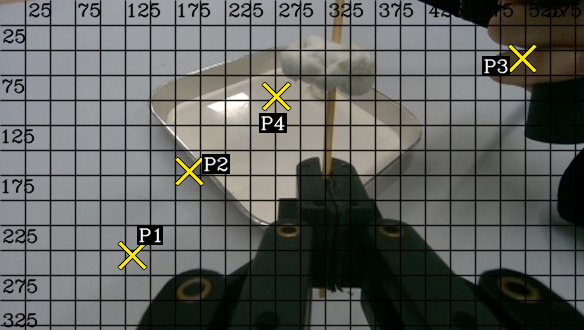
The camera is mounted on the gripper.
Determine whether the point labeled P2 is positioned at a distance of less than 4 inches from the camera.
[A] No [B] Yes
[A] No

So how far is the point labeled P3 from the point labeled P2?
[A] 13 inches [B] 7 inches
[B] 7 inches

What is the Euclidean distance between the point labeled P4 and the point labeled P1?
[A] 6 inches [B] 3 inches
[A] 6 inches

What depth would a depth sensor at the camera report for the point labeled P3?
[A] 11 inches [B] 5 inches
[B] 5 inches

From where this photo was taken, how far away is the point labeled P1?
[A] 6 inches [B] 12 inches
[A] 6 inches

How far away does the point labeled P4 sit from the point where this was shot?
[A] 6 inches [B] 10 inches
[B] 10 inches

